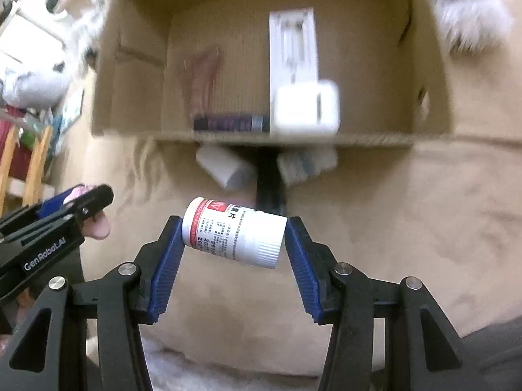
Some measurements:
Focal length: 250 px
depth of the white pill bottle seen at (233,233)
Along the camera's viewing axis, the white pill bottle seen at (233,233) is 11.0 centimetres out.
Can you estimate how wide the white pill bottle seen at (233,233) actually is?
Edge to edge, the white pill bottle seen at (233,233) spans 2.6 centimetres.
